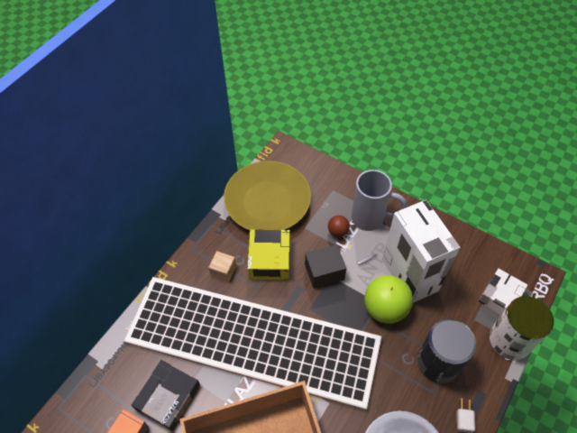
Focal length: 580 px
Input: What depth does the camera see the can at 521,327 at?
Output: 92.3 cm
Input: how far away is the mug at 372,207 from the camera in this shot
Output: 108.0 cm
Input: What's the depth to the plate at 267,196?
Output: 119.2 cm
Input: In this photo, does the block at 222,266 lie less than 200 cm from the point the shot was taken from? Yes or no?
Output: yes
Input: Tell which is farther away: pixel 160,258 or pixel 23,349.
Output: pixel 160,258
